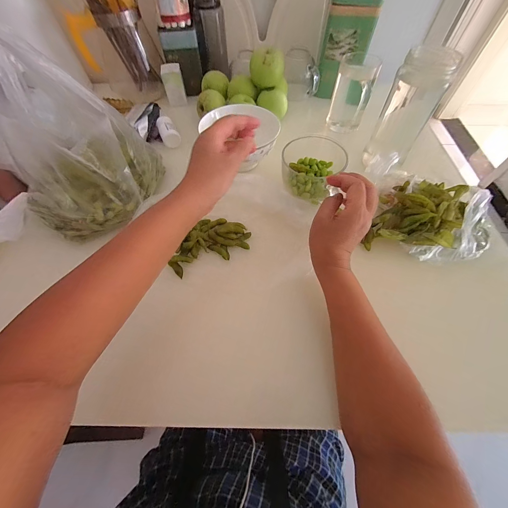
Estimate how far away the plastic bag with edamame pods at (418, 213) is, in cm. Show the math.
Edge pixels: (362, 242), (489, 242)
Real span ≈ 20.2 cm
Span in pixels = 489 − 362 = 127 px
Focal length ≈ 240 px
Distance from the camera = focal length × real span / span in pixels = 240 × 20.2 / 127 = 38.2 cm
